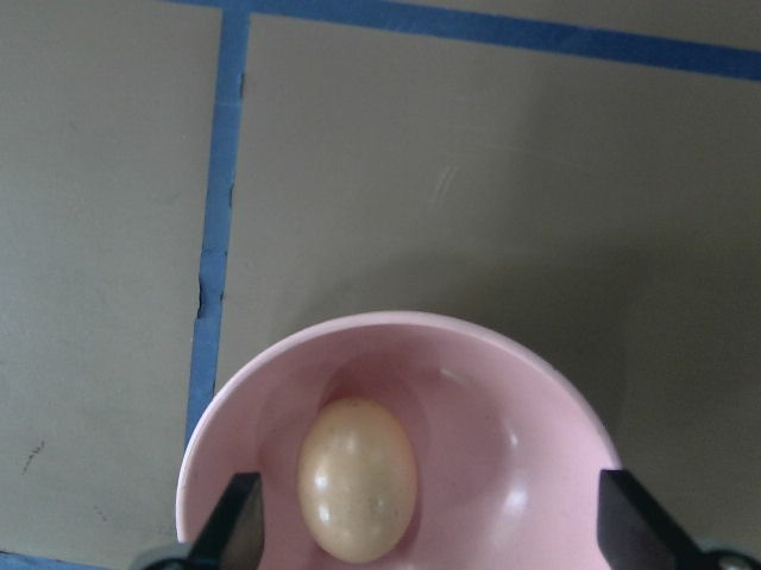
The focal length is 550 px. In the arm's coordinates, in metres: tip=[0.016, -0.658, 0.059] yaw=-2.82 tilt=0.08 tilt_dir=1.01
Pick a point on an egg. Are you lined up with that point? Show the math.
Egg: pixel (358, 468)
Spot straight below the gripper: (424, 417)
Offset right in the picture ~ -0.022 m
Offset up in the picture ~ -0.007 m
Picture right, in the arm's axes = (cos(yaw), sin(yaw)) = (cos(-2.82), sin(-2.82)) = (-0.949, -0.316)
Picture up, in the arm's axes = (-sin(yaw), cos(yaw)) = (0.316, -0.949)
Move = offset right * picture right + offset up * picture up = -0.022 * (-0.949, -0.316) + (-0.007) * (0.316, -0.949) = (0.019, 0.014) m
Goal = tip + move = (0.016, -0.658) + (0.019, 0.014) = (0.035, -0.644) m
Distance to move = sqrt(0.019**2 + 0.014**2) = 0.024 m
Lined up (within 0.02 m)? 0.024 >= 0.02, so no
